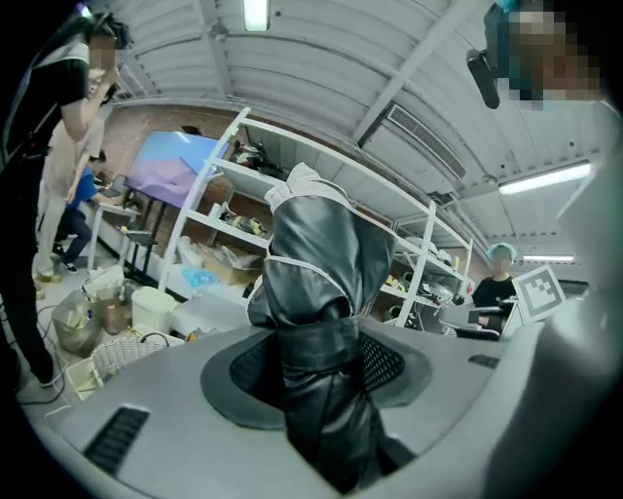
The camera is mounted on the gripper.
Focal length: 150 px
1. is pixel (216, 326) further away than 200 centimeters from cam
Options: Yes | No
No
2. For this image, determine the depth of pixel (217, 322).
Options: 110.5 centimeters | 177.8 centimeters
110.5 centimeters
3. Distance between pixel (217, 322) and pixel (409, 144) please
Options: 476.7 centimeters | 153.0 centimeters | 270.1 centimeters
270.1 centimeters
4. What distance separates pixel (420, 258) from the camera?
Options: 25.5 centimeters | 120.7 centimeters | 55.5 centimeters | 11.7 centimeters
120.7 centimeters
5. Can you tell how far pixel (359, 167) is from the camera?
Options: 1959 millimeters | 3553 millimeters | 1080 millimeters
1080 millimeters
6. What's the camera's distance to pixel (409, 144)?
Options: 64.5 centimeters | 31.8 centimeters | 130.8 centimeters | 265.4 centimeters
130.8 centimeters
